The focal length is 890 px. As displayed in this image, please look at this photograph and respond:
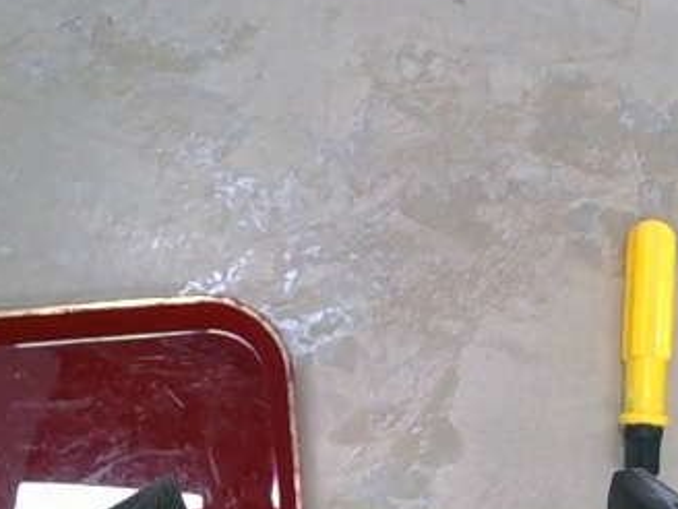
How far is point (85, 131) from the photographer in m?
0.349

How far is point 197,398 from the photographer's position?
1.050 feet

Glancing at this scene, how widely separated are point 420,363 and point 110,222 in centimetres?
12.5

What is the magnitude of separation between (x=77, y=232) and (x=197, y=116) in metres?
0.062

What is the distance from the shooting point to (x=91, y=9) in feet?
1.188

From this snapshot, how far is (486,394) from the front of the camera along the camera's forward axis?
1.078 feet

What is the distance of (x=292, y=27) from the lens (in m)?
0.365

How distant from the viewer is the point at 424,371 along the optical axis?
0.330 m

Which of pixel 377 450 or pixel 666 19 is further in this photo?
pixel 666 19

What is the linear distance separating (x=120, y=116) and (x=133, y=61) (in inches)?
0.91

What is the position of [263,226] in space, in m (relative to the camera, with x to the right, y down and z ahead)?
(-0.027, -0.010, 0.342)

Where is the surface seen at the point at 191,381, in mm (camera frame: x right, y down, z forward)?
(-52, 46, 321)

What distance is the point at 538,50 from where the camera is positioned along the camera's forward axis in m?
0.370

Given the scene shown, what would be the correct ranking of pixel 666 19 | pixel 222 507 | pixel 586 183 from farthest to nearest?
pixel 666 19 → pixel 586 183 → pixel 222 507

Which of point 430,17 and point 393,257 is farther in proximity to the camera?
point 430,17

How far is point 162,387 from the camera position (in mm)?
321

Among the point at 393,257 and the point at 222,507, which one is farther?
the point at 393,257

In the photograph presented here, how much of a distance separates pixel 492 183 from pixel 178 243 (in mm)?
123

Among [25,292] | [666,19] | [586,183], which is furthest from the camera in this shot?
[666,19]

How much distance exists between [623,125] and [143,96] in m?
0.190

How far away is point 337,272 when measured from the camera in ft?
1.111

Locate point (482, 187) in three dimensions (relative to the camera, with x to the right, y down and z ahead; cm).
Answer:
(5.7, -2.6, 35.1)

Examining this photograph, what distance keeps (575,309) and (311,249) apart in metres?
0.105
